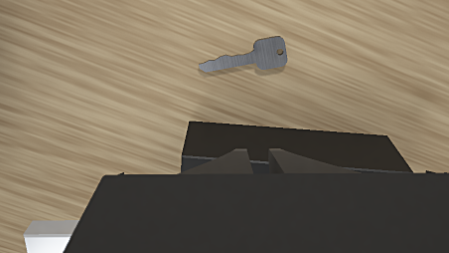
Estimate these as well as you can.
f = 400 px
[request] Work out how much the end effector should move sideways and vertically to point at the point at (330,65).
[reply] Right: 50 millimeters, up: 2 millimeters.
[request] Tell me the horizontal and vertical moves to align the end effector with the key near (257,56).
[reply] Right: 7 millimeters, up: 8 millimeters.
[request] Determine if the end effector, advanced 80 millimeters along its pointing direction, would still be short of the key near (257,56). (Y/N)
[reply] Y.
